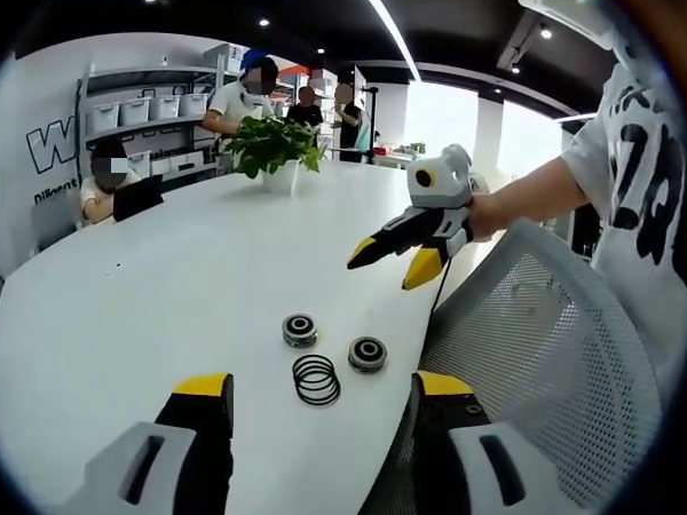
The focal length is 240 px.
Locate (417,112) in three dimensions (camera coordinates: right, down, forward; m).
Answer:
(1.679, -3.247, 4.560)

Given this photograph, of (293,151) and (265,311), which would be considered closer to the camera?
(265,311)

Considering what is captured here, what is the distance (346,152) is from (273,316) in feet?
6.939

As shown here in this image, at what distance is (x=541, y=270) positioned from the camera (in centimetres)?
19.2

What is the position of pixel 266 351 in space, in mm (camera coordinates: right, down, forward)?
(-89, 109, 254)

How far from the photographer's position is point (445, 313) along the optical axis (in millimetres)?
317

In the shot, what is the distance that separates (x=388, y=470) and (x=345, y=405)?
3.20 inches

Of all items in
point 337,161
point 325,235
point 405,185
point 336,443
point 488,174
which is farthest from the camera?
point 488,174

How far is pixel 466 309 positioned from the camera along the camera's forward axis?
0.277m

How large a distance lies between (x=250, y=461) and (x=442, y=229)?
296 millimetres

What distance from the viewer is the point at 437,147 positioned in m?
4.658

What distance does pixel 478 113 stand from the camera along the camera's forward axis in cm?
405.2

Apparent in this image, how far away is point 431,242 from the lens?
0.235m

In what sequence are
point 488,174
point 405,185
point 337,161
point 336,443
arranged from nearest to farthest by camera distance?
point 336,443 → point 405,185 → point 337,161 → point 488,174

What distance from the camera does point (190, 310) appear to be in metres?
0.294

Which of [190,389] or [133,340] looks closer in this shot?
[190,389]

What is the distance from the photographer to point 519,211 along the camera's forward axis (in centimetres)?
27.2

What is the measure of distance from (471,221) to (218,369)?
0.355 m

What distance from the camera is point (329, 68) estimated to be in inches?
156.42

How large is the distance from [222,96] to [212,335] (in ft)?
5.801

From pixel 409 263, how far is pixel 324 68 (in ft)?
16.977

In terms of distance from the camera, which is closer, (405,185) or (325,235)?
(325,235)

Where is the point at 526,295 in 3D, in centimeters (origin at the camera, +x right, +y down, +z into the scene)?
(19.0, 3.7, 19.7)
